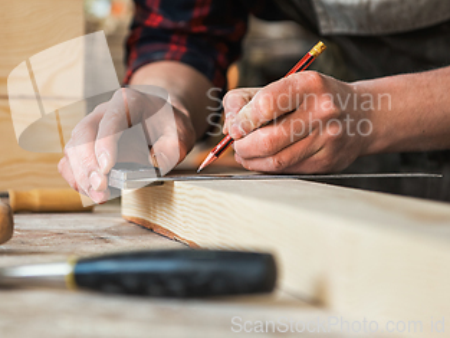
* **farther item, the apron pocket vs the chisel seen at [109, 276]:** The apron pocket.
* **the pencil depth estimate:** 78.3 centimeters.
